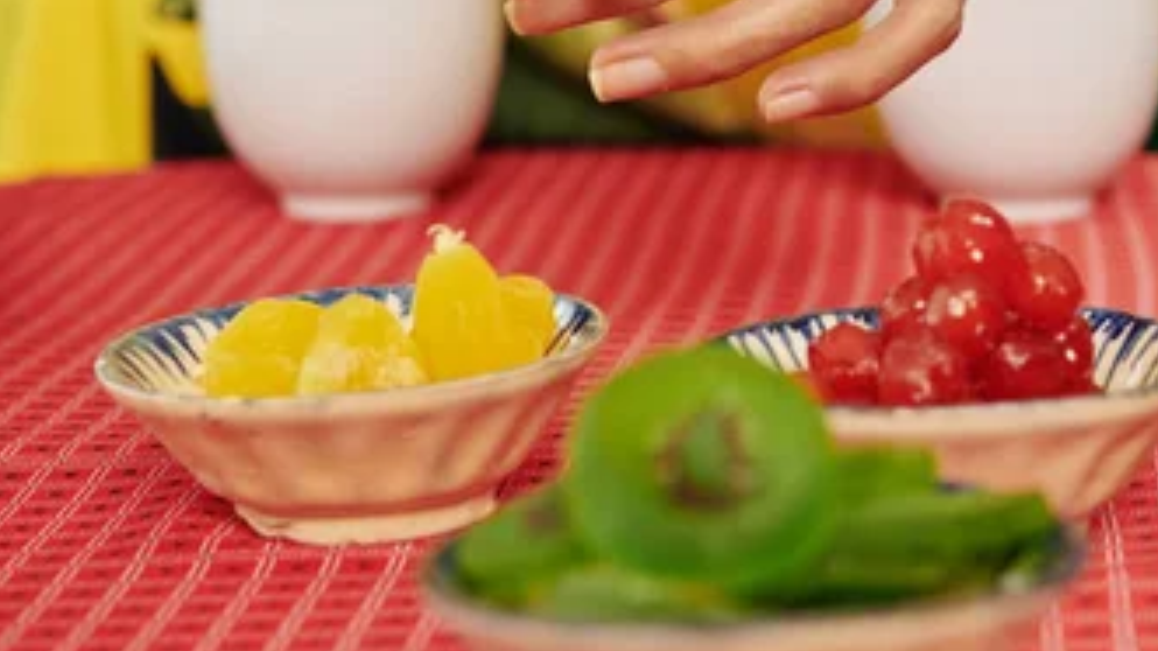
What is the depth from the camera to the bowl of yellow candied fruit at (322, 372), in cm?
66.4
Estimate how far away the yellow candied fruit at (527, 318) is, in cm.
71.3
